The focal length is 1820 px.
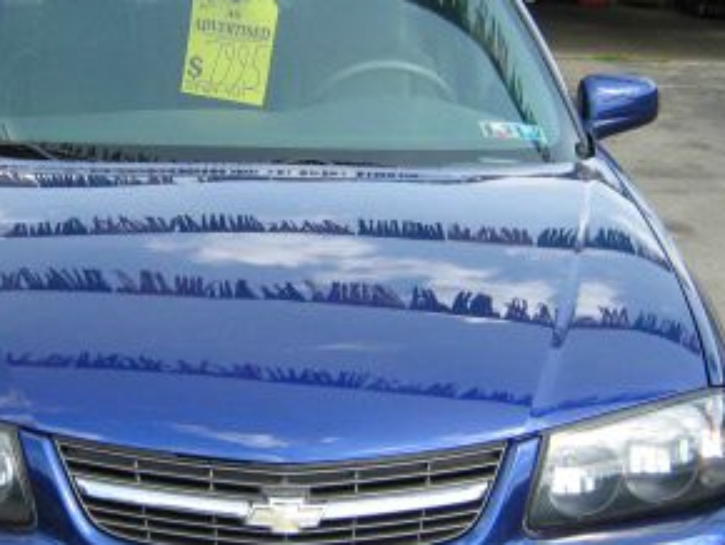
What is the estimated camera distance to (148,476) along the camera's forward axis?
2968 millimetres

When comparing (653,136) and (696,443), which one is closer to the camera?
(696,443)

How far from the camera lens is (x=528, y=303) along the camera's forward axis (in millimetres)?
3430

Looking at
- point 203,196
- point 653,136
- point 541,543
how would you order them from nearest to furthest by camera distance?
point 541,543 < point 203,196 < point 653,136

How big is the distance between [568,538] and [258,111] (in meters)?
1.68

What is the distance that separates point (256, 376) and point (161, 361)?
168mm

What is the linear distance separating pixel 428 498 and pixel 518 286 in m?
0.64

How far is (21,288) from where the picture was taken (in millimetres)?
3361

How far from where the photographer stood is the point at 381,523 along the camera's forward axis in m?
2.99

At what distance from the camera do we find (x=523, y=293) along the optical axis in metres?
3.47

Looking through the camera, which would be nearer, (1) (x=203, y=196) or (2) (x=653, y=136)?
(1) (x=203, y=196)

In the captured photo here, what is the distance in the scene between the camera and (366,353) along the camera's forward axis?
318cm

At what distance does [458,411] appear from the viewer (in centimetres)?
307

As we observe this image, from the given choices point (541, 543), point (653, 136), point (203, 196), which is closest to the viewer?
point (541, 543)

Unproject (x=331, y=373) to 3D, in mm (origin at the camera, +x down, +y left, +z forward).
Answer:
(173, 54, 3112)

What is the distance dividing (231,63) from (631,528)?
1.84 meters

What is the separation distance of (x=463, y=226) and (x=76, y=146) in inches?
39.2

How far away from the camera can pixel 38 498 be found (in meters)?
2.97

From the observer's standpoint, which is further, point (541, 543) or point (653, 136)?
point (653, 136)

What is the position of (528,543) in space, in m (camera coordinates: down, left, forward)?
(0.45, -0.28, 3.06)

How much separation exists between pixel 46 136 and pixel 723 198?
6496mm

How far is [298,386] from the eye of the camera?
307 centimetres

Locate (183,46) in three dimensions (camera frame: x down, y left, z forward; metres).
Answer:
(-0.57, 0.45, 4.53)
